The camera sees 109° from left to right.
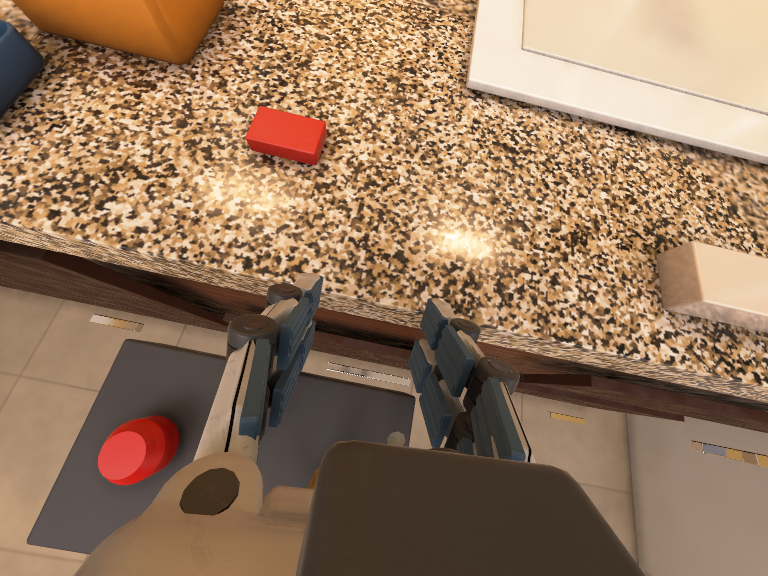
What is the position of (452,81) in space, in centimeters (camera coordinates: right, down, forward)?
(6.8, -20.6, 27.1)

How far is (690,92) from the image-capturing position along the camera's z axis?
11.19 inches

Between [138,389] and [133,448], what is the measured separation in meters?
0.033

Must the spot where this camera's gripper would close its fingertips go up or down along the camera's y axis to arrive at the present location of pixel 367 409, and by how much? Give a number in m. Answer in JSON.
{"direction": "down", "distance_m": 0.038}

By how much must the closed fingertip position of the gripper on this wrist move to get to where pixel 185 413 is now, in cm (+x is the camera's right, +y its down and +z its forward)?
(-9.2, 3.6, -1.0)

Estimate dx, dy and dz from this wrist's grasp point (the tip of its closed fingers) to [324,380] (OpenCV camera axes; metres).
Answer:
(-0.024, 0.023, 0.001)

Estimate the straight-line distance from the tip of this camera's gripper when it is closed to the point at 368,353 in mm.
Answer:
489

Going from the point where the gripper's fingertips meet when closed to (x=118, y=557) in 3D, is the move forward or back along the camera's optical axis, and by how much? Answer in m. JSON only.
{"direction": "back", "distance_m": 0.115}

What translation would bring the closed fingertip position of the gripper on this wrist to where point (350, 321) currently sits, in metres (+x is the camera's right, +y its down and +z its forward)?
(-0.056, 0.037, 0.372)

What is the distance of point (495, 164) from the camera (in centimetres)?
24.5

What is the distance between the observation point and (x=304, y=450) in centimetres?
13.8

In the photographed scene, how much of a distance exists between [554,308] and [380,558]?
0.754 feet

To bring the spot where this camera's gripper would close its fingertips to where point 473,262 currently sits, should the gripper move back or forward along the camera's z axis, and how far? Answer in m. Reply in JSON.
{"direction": "forward", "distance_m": 0.066}

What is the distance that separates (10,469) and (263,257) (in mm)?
1406

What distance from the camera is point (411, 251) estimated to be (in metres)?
0.210

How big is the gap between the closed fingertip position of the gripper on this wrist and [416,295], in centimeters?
6.6

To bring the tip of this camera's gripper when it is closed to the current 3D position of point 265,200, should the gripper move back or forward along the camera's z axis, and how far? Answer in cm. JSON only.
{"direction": "forward", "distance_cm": 6.3}

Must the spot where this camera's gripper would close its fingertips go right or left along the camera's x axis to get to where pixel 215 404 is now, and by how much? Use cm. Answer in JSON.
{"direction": "left", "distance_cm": 3.2}

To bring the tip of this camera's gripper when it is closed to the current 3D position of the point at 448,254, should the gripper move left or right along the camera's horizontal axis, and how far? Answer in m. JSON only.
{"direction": "right", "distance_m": 0.059}

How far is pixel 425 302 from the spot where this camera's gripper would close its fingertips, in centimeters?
6.7
